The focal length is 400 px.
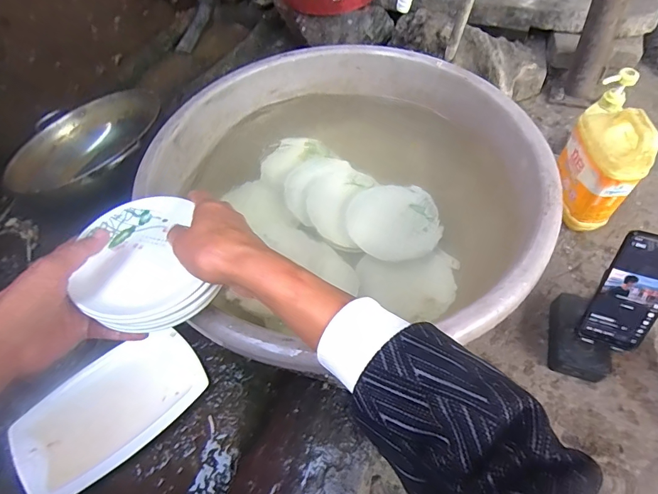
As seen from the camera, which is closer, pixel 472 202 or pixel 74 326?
pixel 74 326

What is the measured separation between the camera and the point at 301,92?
2.404 feet

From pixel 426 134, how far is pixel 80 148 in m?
0.794

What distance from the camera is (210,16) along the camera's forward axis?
4.185 ft

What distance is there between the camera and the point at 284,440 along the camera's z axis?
65.7 centimetres

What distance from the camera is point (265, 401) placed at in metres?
0.720

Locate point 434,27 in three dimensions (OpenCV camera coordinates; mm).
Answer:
(271, -557, 1004)

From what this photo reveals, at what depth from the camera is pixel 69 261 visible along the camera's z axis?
14.81 inches

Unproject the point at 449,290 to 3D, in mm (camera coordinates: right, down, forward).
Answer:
(184, 65, 599)

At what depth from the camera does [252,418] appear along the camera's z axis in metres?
0.707

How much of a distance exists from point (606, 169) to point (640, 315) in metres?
0.237

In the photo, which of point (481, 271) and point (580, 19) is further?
point (580, 19)

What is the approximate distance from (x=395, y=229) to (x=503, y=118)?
0.779 ft

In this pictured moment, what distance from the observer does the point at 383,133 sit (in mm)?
741

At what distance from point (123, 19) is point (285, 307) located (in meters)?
1.395

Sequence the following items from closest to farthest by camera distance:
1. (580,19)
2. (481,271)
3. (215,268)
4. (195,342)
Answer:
1. (215,268)
2. (481,271)
3. (195,342)
4. (580,19)

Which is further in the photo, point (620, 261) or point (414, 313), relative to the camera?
point (414, 313)

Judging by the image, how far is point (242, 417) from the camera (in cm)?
71.3

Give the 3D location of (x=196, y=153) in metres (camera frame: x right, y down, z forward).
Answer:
(-0.208, -0.148, 0.654)

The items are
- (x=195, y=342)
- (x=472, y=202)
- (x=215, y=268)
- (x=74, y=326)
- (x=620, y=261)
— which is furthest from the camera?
(x=195, y=342)

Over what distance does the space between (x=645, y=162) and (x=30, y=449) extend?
42.52 inches

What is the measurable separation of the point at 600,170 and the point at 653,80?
2.448ft

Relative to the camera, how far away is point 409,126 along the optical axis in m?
0.721
